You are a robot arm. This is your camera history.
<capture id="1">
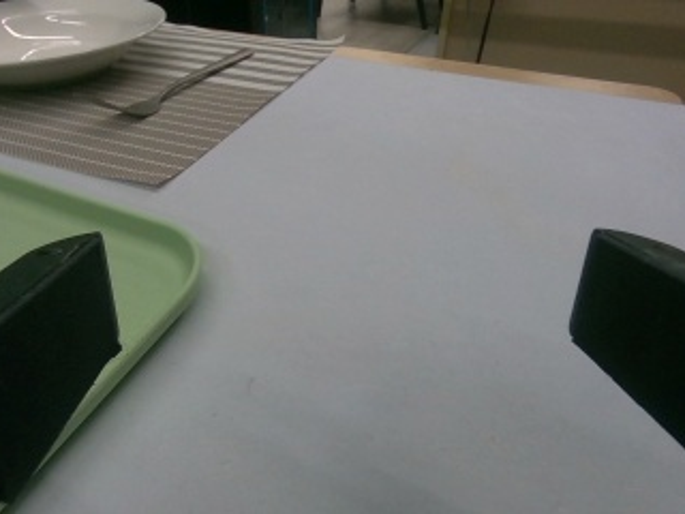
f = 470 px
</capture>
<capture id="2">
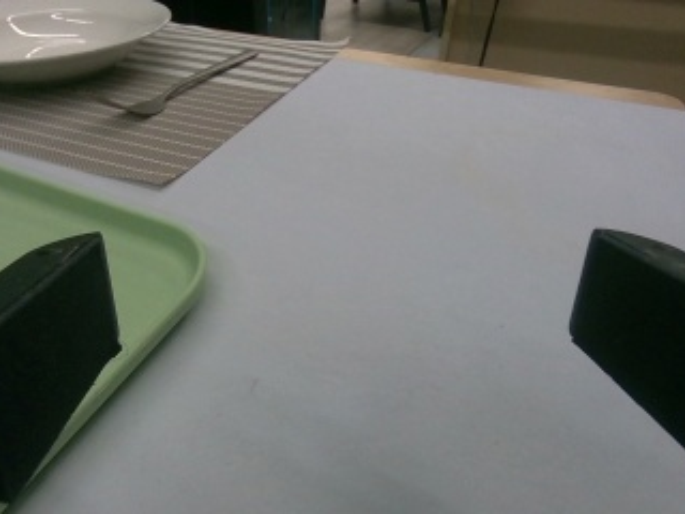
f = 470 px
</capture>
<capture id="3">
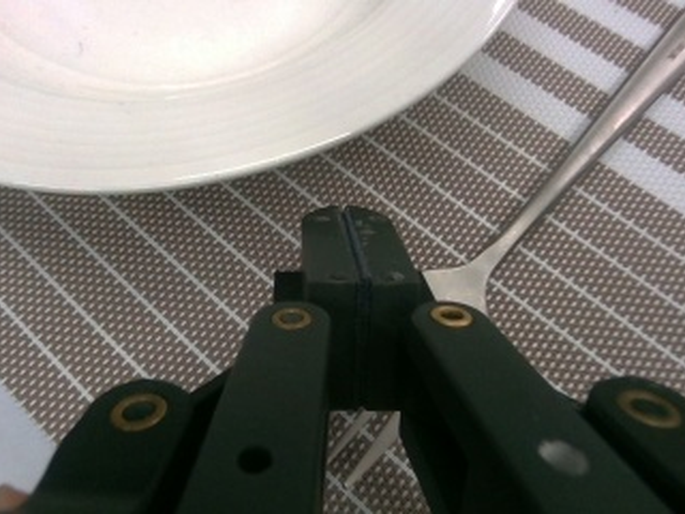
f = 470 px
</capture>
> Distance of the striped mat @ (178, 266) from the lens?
12.1 centimetres
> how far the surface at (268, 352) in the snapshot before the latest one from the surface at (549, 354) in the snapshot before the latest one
10.1 centimetres
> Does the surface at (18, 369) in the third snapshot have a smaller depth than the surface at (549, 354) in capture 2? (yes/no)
yes
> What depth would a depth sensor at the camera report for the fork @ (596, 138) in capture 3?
14.1 centimetres
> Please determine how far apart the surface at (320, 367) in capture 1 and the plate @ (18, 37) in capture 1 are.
45.2 centimetres
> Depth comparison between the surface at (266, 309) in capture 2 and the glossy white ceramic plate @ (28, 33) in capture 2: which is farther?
the glossy white ceramic plate @ (28, 33) in capture 2
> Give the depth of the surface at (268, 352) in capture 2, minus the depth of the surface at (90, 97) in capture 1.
-17.1 centimetres
